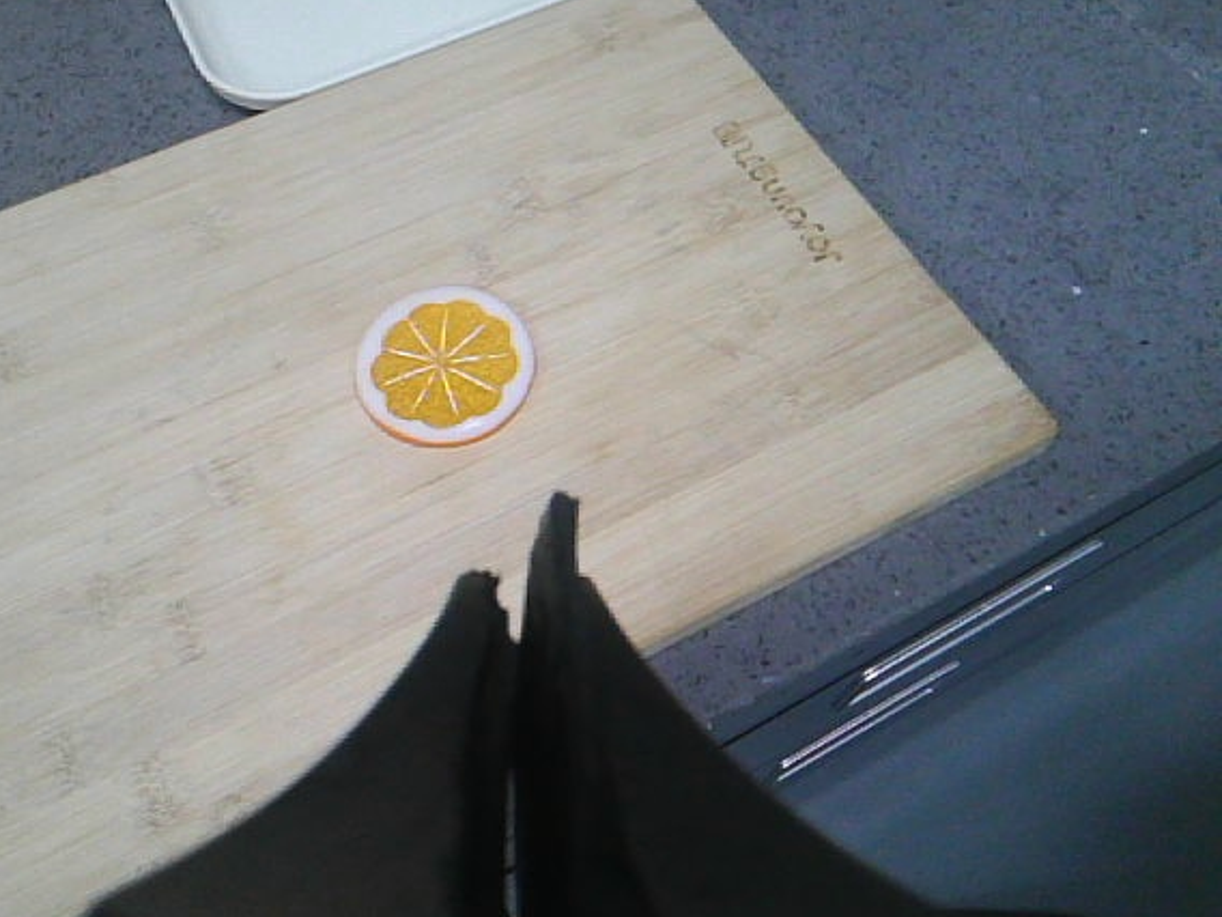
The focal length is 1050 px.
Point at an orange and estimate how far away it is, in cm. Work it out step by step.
Location: (444, 360)
Edges: (358, 365), (532, 365)
Size in pixels = 532 - 358 = 174 px
Physical size: about 5.5 cm
Depth = focal length * physical size / size in pixels = 1050 * 5.5 / 174 = 33.2 cm
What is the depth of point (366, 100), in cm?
39.4
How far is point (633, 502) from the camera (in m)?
0.31
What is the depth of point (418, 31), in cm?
42.8
